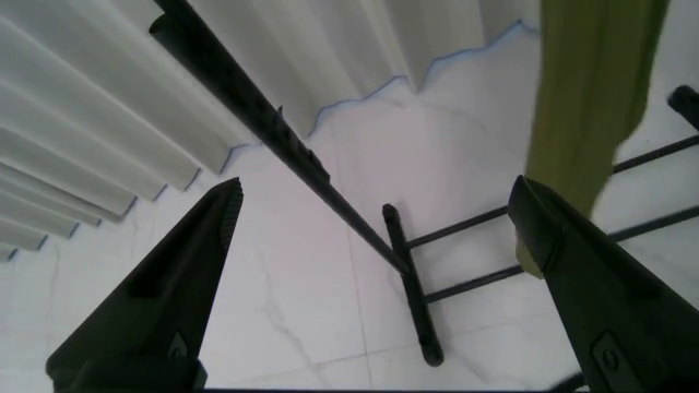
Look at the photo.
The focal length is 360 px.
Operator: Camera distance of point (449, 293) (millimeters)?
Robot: The depth of point (449, 293) is 803 millimeters.
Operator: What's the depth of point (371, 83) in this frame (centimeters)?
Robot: Relative to the camera, point (371, 83) sits at a depth of 116.8 centimeters.
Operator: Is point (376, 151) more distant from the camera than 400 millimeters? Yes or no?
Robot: Yes
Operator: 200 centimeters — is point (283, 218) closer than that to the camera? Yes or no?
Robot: Yes
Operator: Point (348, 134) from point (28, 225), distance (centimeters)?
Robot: Measured in 3D, the distance from point (348, 134) to point (28, 225) is 138.9 centimeters.
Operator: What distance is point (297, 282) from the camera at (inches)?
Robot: The z-distance from the camera to point (297, 282) is 38.7 inches.
